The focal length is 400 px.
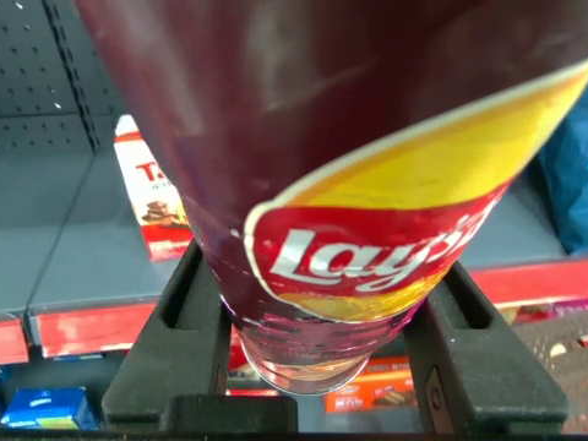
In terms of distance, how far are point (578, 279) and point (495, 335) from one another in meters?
0.426

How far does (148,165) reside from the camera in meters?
0.331

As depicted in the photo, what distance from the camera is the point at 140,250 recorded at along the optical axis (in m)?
0.422

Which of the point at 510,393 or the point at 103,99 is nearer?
the point at 510,393

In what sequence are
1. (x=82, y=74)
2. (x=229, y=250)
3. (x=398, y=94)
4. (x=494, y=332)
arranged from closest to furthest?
1. (x=398, y=94)
2. (x=229, y=250)
3. (x=494, y=332)
4. (x=82, y=74)

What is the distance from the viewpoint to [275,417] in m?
0.064

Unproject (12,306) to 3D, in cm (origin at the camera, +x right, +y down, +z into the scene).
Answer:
(-26.6, 8.2, 37.0)

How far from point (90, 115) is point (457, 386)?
58.6cm

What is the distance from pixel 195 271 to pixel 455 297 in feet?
0.207

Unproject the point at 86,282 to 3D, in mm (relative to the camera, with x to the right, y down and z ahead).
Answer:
(-206, 61, 391)

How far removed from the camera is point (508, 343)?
0.265 feet

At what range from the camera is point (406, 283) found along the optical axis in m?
0.066

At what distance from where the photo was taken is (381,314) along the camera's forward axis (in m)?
0.075

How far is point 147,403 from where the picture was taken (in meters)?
0.069

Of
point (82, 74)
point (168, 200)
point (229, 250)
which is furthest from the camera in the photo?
point (82, 74)

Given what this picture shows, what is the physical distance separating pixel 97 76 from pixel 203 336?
1.726ft

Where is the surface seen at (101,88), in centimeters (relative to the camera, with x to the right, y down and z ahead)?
(-25.3, -17.2, 51.6)

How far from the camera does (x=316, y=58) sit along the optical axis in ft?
0.114

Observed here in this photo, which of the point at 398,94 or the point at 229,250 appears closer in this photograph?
the point at 398,94

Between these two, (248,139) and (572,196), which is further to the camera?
(572,196)

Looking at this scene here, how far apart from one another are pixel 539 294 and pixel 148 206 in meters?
0.401

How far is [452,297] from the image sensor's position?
0.095m
